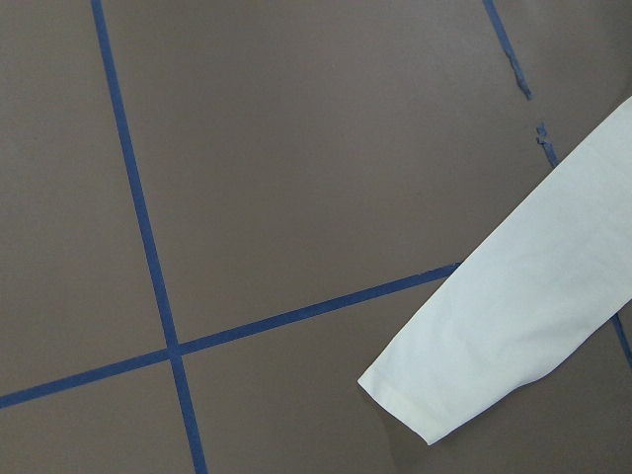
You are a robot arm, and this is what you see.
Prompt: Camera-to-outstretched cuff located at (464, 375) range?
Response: 407 mm

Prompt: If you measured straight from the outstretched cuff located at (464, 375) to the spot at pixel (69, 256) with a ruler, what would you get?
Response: 372 mm

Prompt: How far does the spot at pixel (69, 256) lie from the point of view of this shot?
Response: 418 mm

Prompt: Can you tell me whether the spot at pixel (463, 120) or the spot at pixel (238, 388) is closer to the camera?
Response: the spot at pixel (238, 388)

